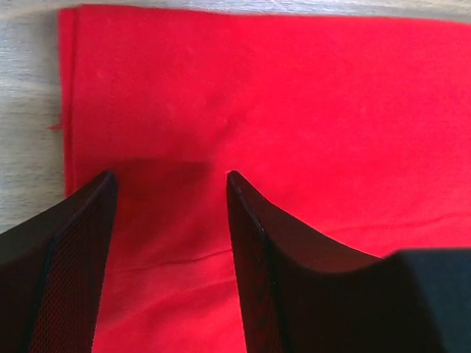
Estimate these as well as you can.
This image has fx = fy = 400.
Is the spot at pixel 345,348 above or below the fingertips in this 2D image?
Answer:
In the 2D image, the spot at pixel 345,348 is below the fingertips.
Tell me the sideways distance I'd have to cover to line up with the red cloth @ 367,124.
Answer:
For the red cloth @ 367,124: 8.7 centimeters right.
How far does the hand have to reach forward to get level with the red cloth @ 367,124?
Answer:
Close to 3.4 centimeters.
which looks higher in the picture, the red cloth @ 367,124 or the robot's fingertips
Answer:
The red cloth @ 367,124 is higher in the picture.
